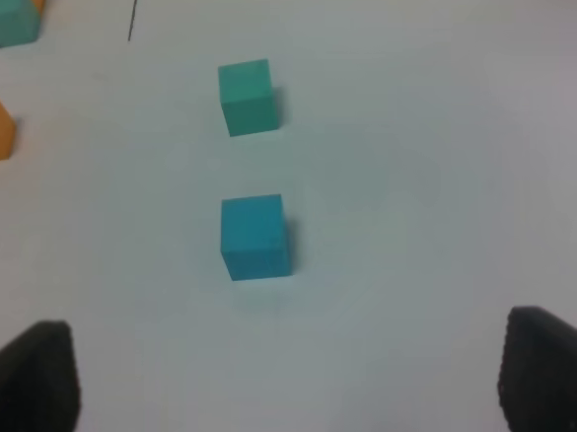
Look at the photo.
Before grasping the teal-green cube at column 247, row 96, does the gripper need to go left? (Y/N)

Y

What's the fingertip-to-target distance if the target is the blue cube at column 256, row 237? Report lengths in centimetres.

25.1 centimeters

What distance along the pointing axis separates the jaws from the teal-green cube at column 247, row 96? Report lengths in centimetres.

35.2 centimeters

